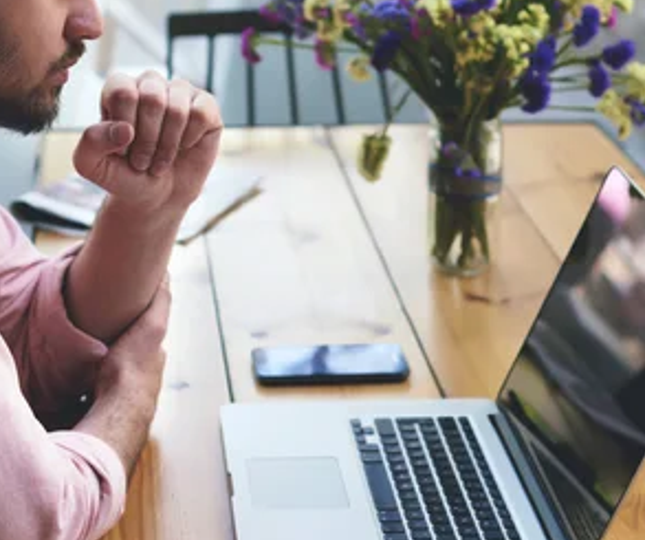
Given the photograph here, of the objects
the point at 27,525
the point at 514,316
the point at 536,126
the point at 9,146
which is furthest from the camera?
the point at 9,146

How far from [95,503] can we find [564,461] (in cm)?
39

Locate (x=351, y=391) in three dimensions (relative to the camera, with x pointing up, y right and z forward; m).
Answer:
(-0.12, 0.03, 1.69)

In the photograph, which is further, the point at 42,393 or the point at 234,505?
the point at 42,393

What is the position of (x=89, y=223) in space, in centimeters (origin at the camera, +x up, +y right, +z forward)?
(6, -29, 216)

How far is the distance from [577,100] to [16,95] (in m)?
2.62

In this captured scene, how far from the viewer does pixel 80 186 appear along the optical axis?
2277mm

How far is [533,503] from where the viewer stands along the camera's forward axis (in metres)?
1.42

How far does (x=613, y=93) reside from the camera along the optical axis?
1.93m

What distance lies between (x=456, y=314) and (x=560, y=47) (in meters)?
0.34

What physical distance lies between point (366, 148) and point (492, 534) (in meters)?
0.74

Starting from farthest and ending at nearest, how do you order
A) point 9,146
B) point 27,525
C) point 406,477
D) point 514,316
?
1. point 9,146
2. point 514,316
3. point 406,477
4. point 27,525

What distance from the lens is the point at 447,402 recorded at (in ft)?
5.40

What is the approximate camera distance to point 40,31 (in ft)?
4.67

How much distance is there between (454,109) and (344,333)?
0.97 feet

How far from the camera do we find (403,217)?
224cm

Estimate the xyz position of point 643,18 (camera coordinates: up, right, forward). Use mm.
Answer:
(613, 783, 4298)

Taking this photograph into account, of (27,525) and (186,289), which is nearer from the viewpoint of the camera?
(27,525)

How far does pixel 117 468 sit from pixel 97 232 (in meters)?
0.37

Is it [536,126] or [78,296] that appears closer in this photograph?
[78,296]

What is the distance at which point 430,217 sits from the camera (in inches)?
80.6

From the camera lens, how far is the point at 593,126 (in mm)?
2674

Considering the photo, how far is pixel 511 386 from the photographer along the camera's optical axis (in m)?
1.63
